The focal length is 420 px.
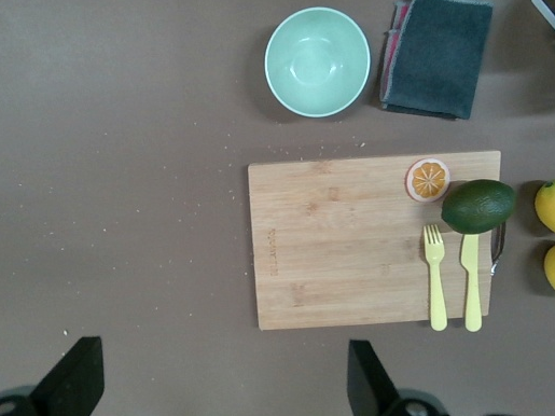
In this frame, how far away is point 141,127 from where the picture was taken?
53.0cm

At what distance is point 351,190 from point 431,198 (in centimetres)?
10.5

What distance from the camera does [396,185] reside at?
1.805 ft

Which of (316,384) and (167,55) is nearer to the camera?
(167,55)

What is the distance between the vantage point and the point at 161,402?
2.088 ft

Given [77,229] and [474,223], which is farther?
[77,229]

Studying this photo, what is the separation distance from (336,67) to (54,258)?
18.06 inches

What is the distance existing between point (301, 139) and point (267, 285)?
203mm

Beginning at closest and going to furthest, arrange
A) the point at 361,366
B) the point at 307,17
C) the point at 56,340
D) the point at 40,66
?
the point at 361,366, the point at 307,17, the point at 40,66, the point at 56,340

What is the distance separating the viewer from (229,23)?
502 mm

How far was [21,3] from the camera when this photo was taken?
48.4 cm

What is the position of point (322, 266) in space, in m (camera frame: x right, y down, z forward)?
(0.061, 0.080, 0.576)

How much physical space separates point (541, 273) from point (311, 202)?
0.35 meters

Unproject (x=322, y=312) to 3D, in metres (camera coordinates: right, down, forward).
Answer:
(0.063, 0.146, 0.594)

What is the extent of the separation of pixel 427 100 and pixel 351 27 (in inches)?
5.35

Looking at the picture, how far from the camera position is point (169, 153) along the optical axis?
1.772ft

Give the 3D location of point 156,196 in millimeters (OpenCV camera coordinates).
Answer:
(-163, -15, 554)

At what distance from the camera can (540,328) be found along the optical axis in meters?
0.63

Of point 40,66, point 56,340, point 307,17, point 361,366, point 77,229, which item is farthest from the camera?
point 56,340

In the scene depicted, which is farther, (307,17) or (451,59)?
(451,59)

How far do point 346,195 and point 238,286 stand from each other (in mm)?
197

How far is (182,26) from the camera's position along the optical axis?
50.1 cm

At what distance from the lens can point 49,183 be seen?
542mm
